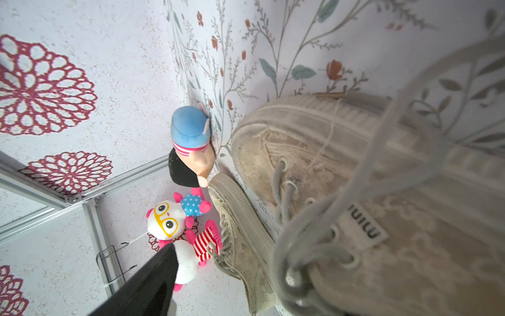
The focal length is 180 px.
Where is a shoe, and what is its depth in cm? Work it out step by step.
Location: (242, 260)
Endpoints: (213, 259), (264, 228)
Span in pixels = sqrt((264 - 213)^2 + (259 - 228)^2) = 60 px
Physical span: about 10.7 cm
Distance from the camera = focal length * physical span / span in pixels = 180 * 10.7 / 60 = 32.1 cm
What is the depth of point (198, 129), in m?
0.327
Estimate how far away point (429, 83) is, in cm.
8.3
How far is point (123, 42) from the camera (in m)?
0.367
